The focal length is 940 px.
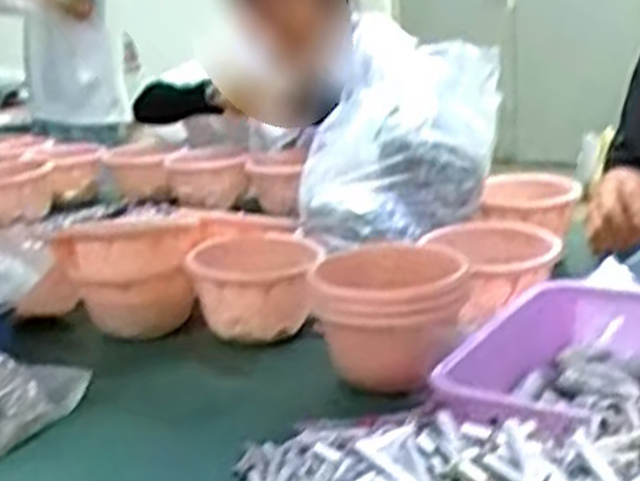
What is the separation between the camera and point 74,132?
2313 millimetres

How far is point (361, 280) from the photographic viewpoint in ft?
3.004

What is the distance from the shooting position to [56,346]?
1044 mm

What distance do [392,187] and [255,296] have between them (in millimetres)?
227

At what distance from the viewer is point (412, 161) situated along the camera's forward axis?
107.5 cm

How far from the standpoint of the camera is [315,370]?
0.899 m

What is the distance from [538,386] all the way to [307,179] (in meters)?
0.459

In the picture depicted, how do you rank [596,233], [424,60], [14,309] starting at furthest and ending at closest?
[424,60], [596,233], [14,309]

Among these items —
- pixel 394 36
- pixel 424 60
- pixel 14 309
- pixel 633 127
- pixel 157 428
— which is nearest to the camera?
pixel 157 428

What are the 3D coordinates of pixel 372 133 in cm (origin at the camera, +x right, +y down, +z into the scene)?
(6.3, -12.8, 113.4)

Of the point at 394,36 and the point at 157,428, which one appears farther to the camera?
the point at 394,36

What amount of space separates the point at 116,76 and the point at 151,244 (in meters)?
1.903

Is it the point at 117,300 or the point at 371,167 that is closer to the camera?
the point at 117,300

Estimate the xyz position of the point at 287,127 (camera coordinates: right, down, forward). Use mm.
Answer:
(-59, -202, 1701)

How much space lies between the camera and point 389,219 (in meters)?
1.022

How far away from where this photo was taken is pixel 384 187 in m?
1.072

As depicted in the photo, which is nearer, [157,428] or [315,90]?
[157,428]

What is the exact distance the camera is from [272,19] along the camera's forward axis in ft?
5.428

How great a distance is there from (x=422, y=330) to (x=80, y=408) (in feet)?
1.054

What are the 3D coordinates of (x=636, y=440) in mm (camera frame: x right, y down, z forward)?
(188, 118, 557)

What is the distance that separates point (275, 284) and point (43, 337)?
0.286m

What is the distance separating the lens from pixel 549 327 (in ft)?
2.914

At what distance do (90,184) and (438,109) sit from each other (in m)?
0.797
